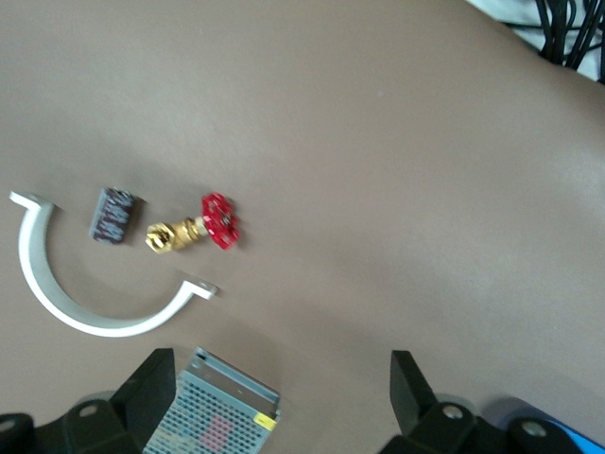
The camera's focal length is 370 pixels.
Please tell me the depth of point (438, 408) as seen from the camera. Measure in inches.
4.2 in, roughly.
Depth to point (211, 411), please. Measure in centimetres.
33.7 cm or so.
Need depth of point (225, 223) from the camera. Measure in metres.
0.324 m from the camera.
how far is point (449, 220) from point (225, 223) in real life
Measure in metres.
0.216 m
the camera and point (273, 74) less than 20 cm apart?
no
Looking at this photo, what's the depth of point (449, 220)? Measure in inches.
It's 14.2 in away.
